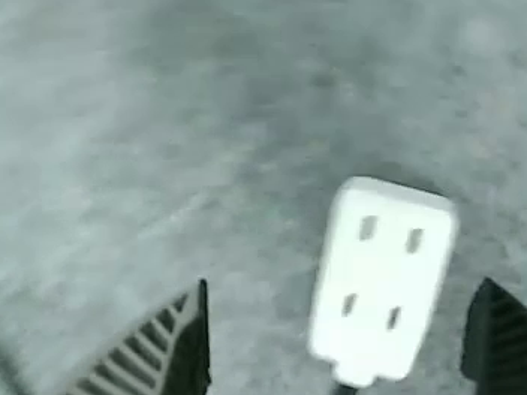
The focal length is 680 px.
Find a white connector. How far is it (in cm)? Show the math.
Location: (390, 241)
Edge pixels: (353, 385), (402, 187)
Size in pixels = √((402 - 353)² + (385 - 187)²) = 204 px
Real size ≈ 5.0 cm
Distance from the camera = focal length × real size / size in pixels = 680 × 5.0 / 204 = 16.7 cm
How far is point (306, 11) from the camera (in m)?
0.161
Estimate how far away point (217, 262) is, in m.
0.186
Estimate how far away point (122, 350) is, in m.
0.103
